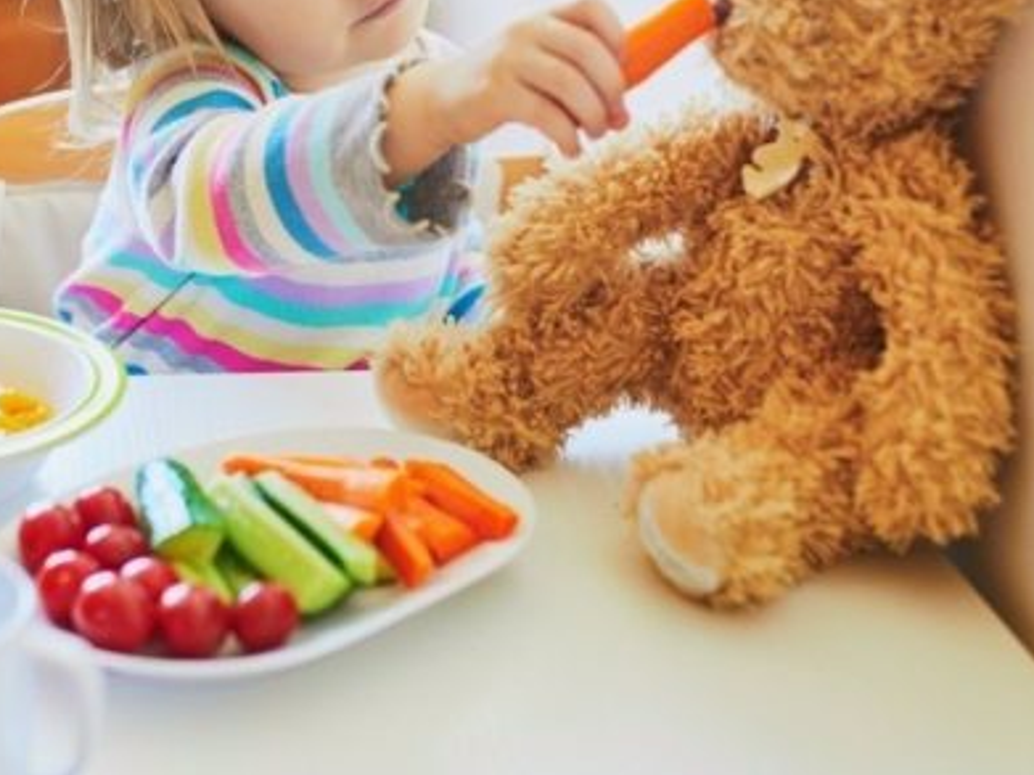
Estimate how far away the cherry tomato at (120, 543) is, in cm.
70.7
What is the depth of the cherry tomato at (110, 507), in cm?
73.1
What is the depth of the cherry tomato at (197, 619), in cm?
66.3
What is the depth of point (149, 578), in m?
0.684
